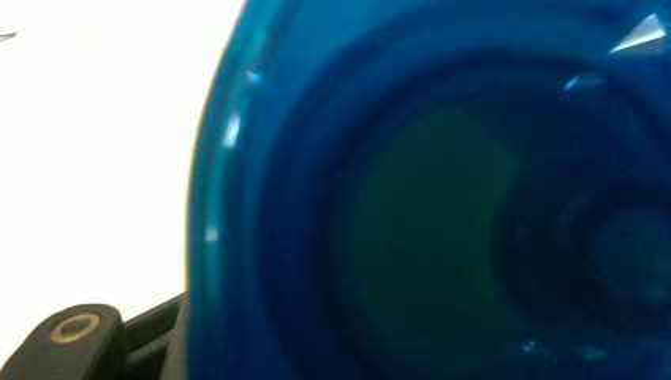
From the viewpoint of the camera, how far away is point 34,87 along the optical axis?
26.7cm

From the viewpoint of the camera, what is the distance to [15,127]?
0.263 metres

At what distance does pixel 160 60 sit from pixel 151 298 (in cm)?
17.6

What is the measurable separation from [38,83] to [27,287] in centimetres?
15.6

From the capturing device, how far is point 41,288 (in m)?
0.239

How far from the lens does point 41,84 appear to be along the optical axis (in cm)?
26.7

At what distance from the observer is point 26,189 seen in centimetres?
25.3

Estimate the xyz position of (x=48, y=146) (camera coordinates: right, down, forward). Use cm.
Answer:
(-21.7, -3.3, 25.8)

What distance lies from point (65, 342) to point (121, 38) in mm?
290

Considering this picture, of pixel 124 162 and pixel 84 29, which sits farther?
pixel 84 29

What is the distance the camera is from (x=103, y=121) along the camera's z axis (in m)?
0.258

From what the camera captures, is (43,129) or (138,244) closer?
(138,244)

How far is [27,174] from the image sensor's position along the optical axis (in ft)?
0.836

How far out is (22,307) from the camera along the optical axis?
0.238m

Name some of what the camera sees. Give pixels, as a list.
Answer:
- translucent blue cap (443, 206)

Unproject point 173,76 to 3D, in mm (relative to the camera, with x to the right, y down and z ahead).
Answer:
(-123, -86, 260)
